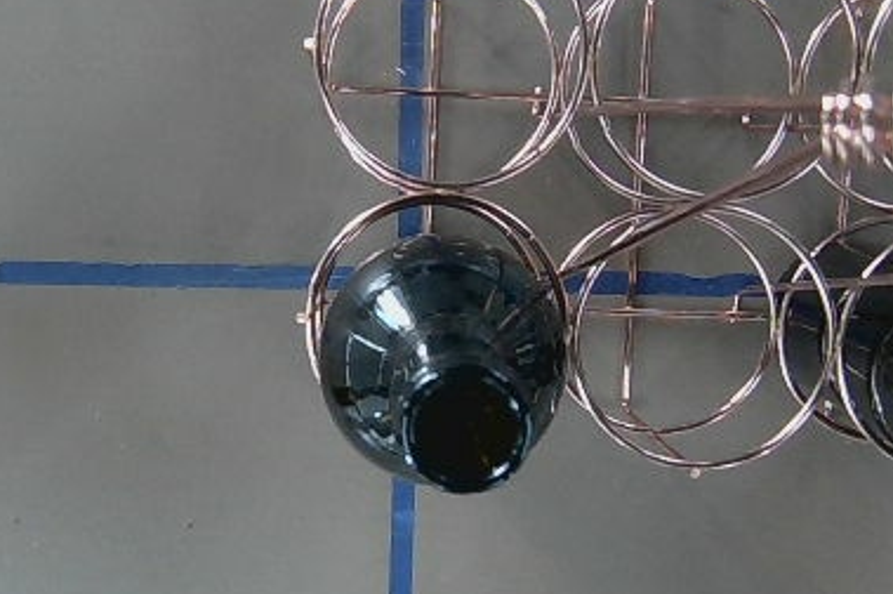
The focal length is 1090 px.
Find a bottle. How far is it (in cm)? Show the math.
Location: (458, 312)
Endpoints: (327, 319), (556, 399)
Size in the image = √((556 - 327)² + (399 - 319)²) = 243 px
Physical size ≈ 6.8 cm
Depth = focal length × physical size / size in the image = 1090 × 6.8 / 243 = 30.5 cm
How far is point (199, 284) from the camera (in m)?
0.463
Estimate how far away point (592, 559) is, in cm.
47.7
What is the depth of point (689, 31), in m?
0.451
